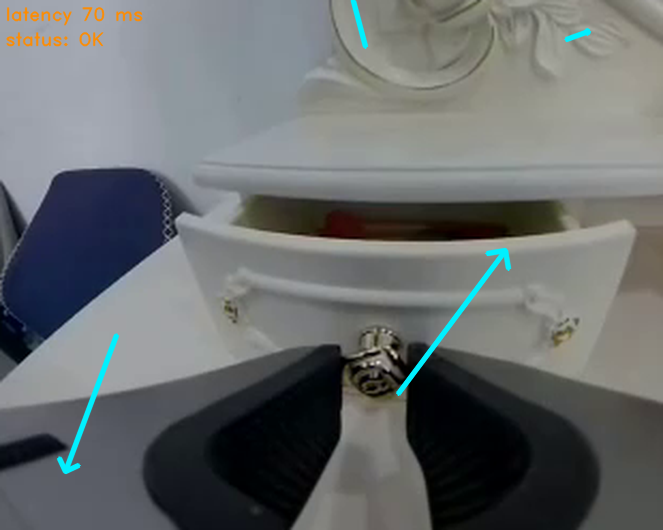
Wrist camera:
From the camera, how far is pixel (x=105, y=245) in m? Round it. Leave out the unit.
0.37
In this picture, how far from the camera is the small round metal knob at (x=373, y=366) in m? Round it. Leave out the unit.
0.11
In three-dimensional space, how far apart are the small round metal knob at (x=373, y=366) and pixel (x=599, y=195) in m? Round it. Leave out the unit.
0.10
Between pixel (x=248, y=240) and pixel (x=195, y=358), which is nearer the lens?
pixel (x=248, y=240)
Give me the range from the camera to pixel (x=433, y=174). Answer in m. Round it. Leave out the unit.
0.10
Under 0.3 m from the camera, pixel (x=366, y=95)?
Yes
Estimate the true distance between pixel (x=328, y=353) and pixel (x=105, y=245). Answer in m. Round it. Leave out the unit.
0.39
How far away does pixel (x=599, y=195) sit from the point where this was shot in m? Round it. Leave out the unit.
0.09
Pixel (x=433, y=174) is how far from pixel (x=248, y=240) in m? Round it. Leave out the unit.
0.07
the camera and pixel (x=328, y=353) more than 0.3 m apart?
No
